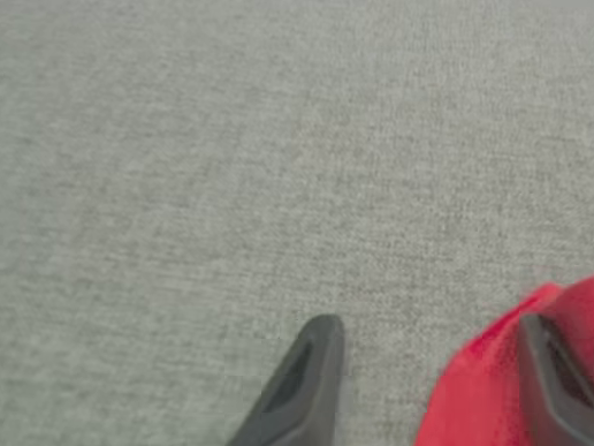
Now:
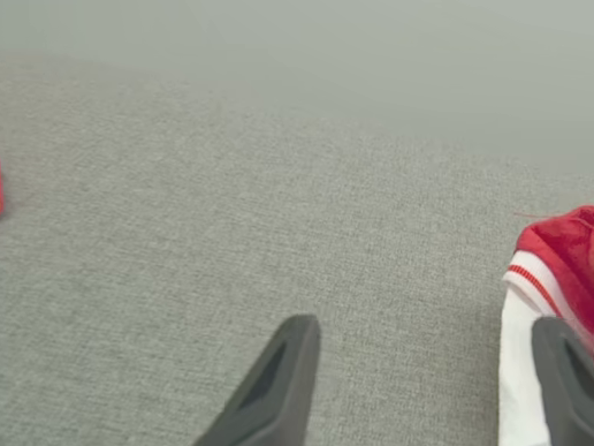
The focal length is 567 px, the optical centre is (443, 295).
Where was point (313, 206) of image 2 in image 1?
[237, 269]
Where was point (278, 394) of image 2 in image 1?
on the gripper
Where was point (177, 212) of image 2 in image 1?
out of view
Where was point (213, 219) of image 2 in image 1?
out of view
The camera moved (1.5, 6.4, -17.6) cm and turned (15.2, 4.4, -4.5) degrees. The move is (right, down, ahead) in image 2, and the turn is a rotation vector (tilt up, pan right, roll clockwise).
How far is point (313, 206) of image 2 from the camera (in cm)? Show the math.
Same point in image 1: (237, 269)
Lens distortion: small
Without the rotation = (237, 269) rotated by (-15.2, -4.4, 4.5) degrees = (178, 404)
Shift in y = 404 − 206 = 198 px
Pixels from centre = 404 − 295 = 109 px
Depth = (focal length × move down − pixels from centre × move ahead) / shift = (567 × 6.4 − 109 × (-17.6)) / 198 = (3628.8 − (-1918.4)) / 198 = 5547.2 / 198 = 28.0 cm
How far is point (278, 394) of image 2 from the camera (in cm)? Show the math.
Same point in image 1: it moves with the camera, so can't triangulate
Estimated depth ≈ 8.3 cm
